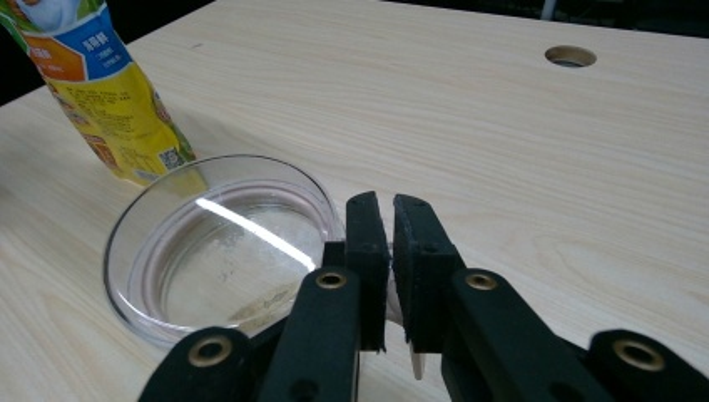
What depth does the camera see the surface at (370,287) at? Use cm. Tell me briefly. The surface at (370,287) appears at a camera distance of 7.8 cm.
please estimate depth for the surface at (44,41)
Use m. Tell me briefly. The estimated depth of the surface at (44,41) from the camera is 0.207 m.
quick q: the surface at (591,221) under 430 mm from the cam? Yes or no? yes
